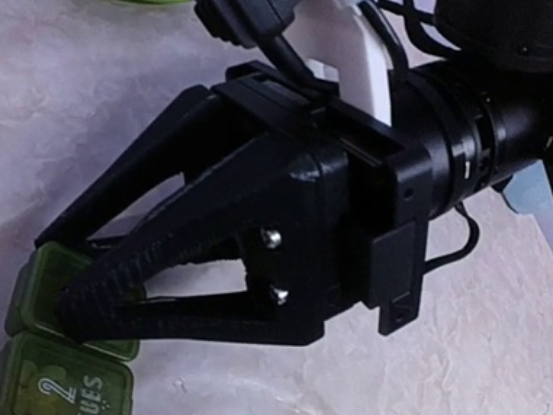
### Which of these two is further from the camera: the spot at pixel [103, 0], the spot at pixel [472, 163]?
the spot at pixel [103, 0]

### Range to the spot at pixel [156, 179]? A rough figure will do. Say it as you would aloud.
one hundred seventy millimetres

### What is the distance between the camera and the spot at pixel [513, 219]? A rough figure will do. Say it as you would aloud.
five hundred twenty-three millimetres

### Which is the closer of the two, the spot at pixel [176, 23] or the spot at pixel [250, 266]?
the spot at pixel [250, 266]

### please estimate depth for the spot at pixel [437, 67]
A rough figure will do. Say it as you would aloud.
one hundred eighty-two millimetres

